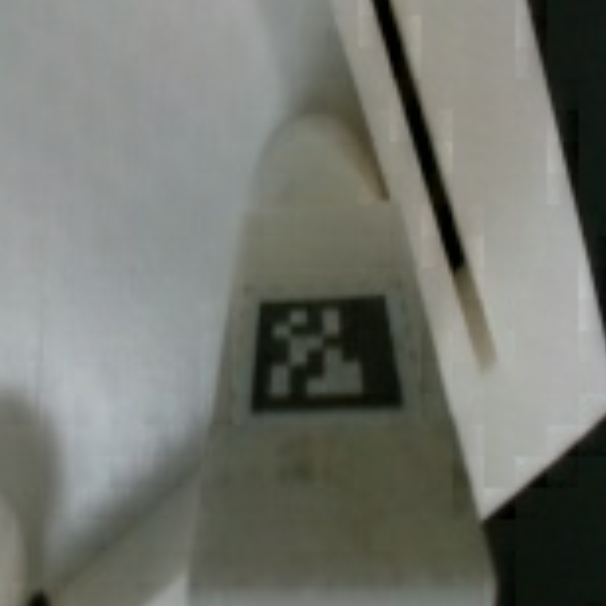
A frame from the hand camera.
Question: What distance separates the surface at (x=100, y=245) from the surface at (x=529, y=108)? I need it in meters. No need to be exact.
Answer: 0.10 meters.

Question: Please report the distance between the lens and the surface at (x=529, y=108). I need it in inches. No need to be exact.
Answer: 5 inches.

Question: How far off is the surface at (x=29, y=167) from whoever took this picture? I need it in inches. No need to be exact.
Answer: 6 inches.

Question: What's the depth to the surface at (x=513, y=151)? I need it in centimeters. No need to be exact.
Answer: 12 centimeters.

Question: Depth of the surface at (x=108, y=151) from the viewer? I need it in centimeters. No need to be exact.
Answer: 15 centimeters.

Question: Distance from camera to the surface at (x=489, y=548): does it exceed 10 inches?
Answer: Nope.

